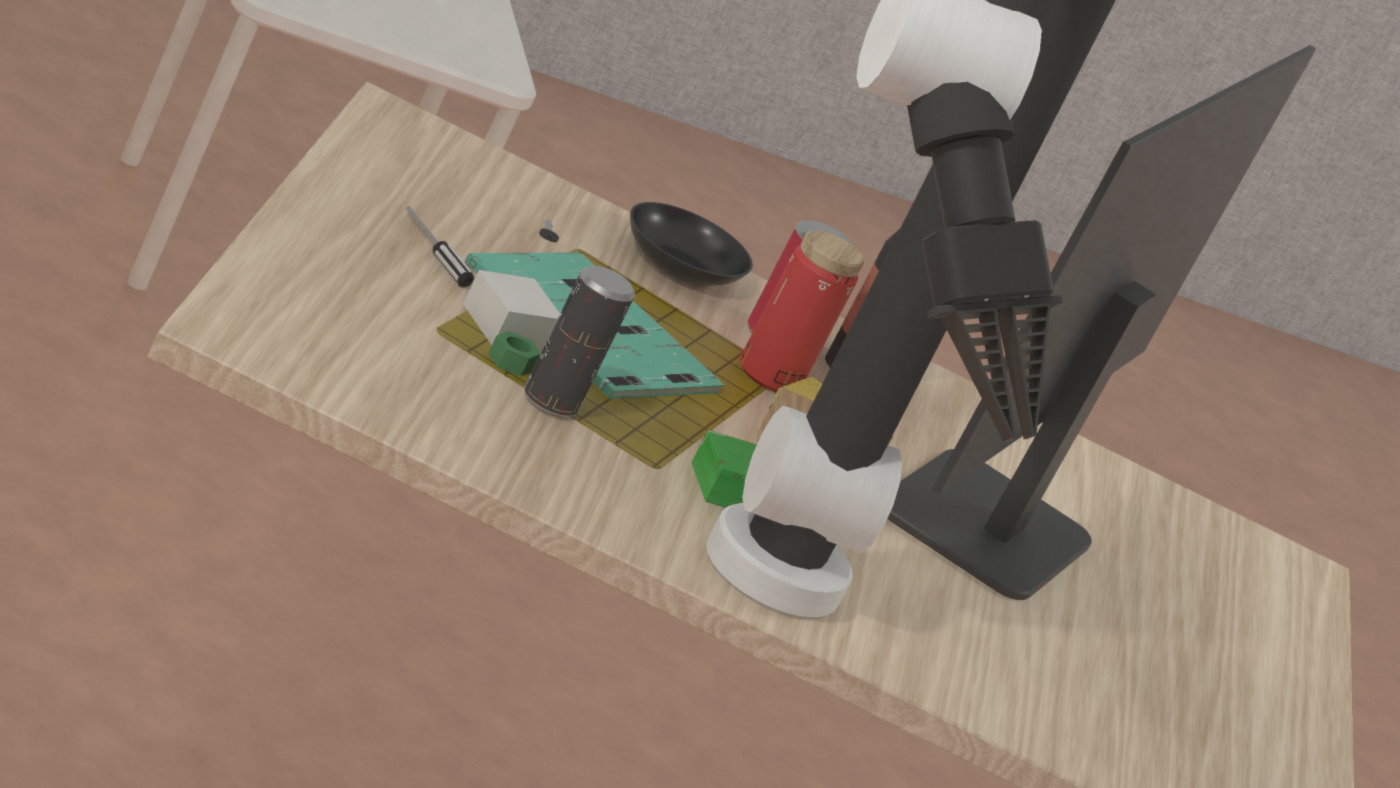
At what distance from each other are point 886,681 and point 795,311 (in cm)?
49.1

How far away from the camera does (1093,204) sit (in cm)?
295.6

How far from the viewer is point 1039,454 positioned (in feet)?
10.871

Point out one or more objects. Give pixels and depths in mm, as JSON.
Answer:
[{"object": "nut", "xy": [514, 353], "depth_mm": 3211}, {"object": "block", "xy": [511, 307], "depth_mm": 3244}]

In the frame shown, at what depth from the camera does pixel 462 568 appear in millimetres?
4621

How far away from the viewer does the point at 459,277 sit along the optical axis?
10.901 feet

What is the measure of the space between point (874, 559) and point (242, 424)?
1.662 metres

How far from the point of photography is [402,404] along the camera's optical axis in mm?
3078

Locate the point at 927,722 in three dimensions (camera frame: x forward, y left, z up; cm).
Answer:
(302.3, -19.4, -28.0)

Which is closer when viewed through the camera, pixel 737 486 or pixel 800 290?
pixel 737 486

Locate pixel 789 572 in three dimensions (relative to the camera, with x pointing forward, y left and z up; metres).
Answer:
(3.045, -0.077, -0.153)

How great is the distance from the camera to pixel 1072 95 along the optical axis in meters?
6.442

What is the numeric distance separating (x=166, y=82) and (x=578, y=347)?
2.155 metres

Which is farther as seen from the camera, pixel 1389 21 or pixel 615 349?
pixel 1389 21

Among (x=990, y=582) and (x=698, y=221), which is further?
(x=698, y=221)

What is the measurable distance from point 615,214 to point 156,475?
42.21 inches

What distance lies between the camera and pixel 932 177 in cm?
294.5

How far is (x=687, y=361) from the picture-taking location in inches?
133.24
